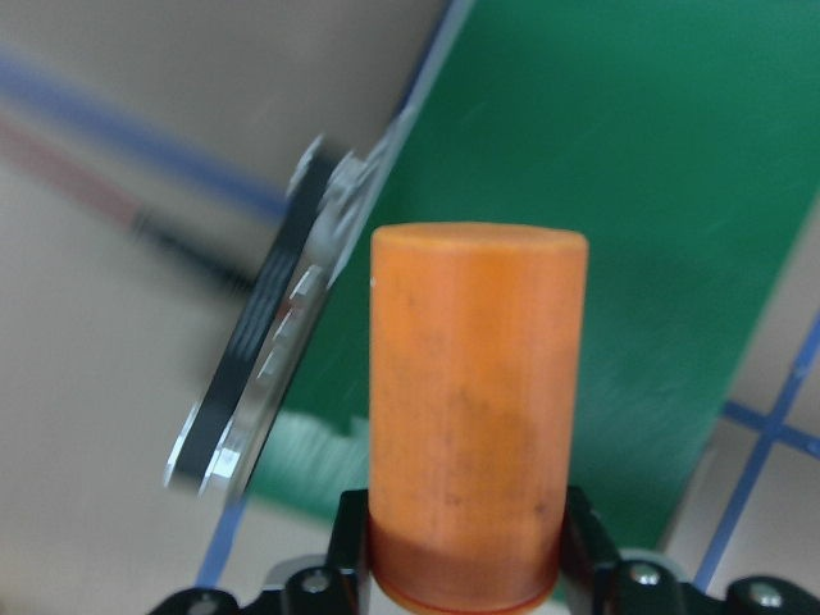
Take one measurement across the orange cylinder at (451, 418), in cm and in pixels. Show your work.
Real size ≈ 4.5 cm
Endpoints: (369, 416), (572, 421)
Size in pixels = √((572 − 369)² + (421 − 416)²) = 203 px
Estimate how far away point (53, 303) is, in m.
0.261
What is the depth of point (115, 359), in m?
0.266
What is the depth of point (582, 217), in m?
0.210
